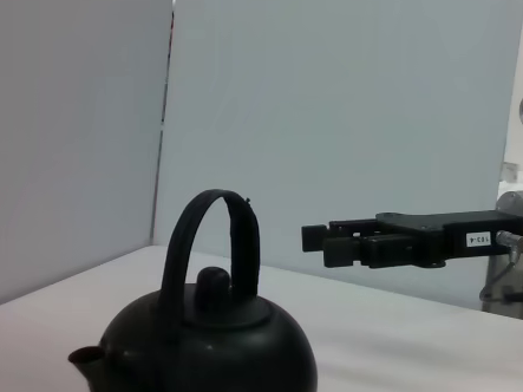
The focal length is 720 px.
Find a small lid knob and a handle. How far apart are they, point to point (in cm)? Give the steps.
Small lid knob: at (213, 283), depth ≈ 41.6 cm
Handle: at (244, 224), depth ≈ 45.2 cm
Offset in the image plane ≈ 3.4 cm
Depth offset = 45.2 - 41.6 = 3.6 cm
Total distance = sqrt(offset in the image plane^2 + depth offset^2) = sqrt(3.4^2 + 3.6^2) = 5.0 cm
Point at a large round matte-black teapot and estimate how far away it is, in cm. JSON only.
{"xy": [204, 348], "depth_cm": 38.3}
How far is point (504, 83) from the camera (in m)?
0.749
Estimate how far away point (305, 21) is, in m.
0.813
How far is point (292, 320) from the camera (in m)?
0.434
